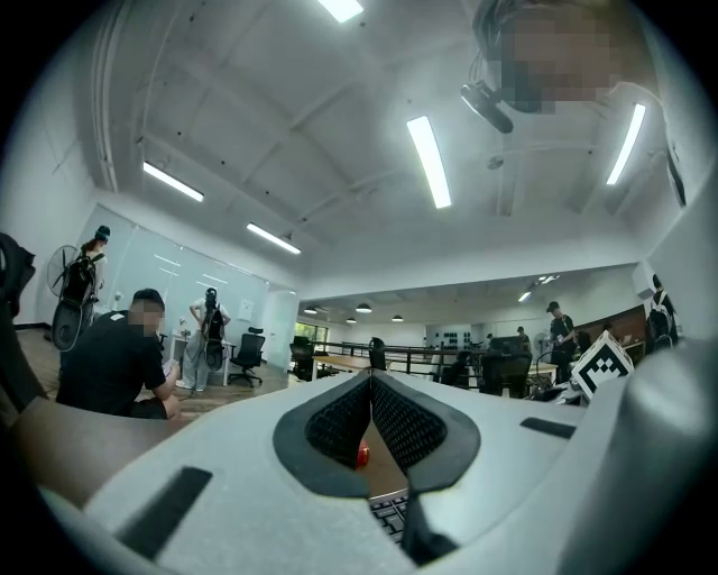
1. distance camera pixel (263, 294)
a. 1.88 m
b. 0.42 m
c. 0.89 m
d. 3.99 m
d.
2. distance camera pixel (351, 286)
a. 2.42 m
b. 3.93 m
b.
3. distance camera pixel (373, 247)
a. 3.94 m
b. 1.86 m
a.
